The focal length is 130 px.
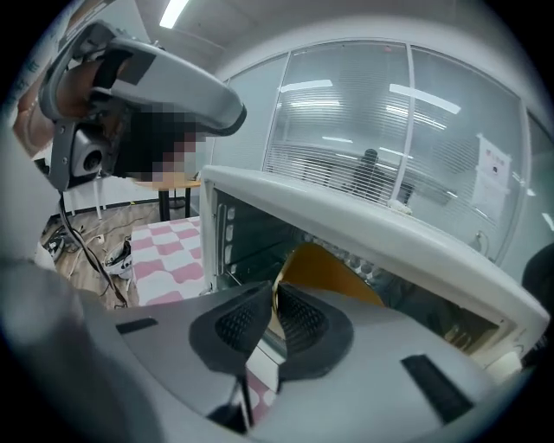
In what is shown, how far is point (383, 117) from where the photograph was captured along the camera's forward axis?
0.566 meters

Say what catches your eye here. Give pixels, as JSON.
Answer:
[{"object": "food container", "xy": [334, 273]}]

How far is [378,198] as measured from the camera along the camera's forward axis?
69.9 cm

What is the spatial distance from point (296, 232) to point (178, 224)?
19.39 inches

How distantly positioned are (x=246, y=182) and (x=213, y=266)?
183 millimetres

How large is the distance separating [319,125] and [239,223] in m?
1.008

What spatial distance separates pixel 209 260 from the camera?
0.210 metres

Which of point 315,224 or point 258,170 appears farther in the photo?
point 258,170

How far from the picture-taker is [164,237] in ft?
1.231

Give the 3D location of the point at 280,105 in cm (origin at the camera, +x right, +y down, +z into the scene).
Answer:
(1.4, -104.9, 98.3)

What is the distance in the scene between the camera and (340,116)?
2.392 feet

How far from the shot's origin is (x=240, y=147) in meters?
1.370

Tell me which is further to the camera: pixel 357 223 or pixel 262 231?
pixel 262 231

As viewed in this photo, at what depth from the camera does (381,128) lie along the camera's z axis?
0.596 m

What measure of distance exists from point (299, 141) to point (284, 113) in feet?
1.104

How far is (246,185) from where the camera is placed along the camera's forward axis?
0.367 feet

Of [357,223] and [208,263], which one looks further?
[208,263]

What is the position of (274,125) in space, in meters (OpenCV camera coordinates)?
(-0.034, -0.857, 1.059)
